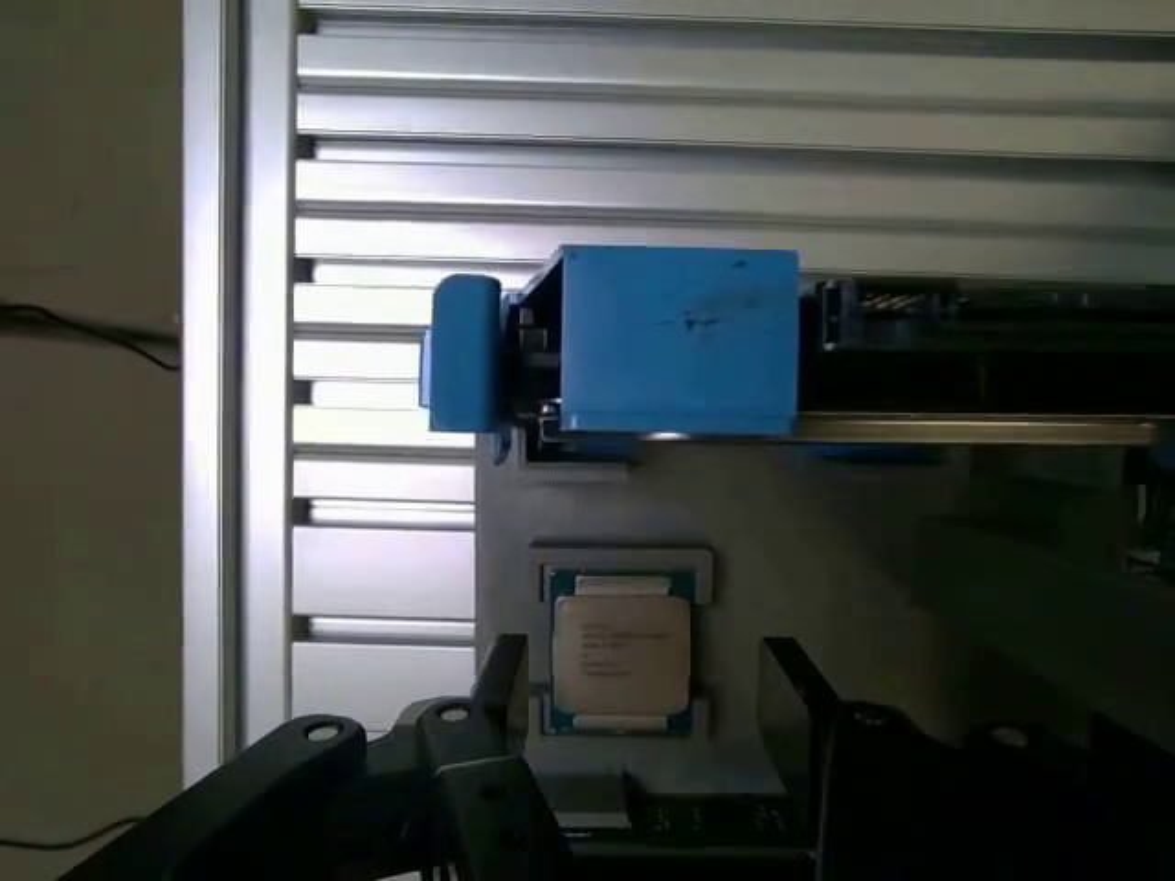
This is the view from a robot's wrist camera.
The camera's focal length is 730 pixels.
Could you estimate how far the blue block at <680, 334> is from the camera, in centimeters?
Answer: Its depth is about 8 centimeters.
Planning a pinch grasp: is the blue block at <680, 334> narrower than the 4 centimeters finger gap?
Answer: Yes.
